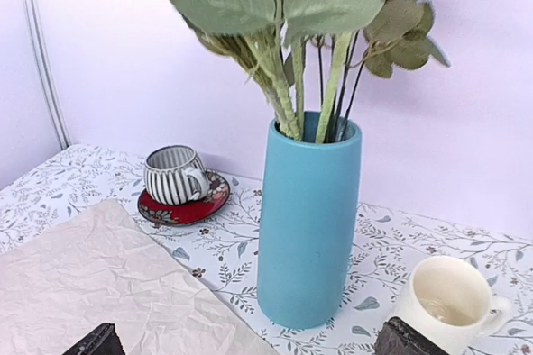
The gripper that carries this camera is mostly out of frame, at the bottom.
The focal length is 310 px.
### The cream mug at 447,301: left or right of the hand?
Right.

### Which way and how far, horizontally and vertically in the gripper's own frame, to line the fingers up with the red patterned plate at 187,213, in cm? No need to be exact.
Left by 9 centimetres and down by 16 centimetres.

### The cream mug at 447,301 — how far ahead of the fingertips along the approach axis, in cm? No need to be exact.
12 centimetres.

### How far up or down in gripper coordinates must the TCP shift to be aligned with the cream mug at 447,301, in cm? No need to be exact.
Down by 13 centimetres.

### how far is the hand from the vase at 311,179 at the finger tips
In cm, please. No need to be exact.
14 centimetres.

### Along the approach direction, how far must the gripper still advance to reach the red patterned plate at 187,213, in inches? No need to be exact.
14 inches.

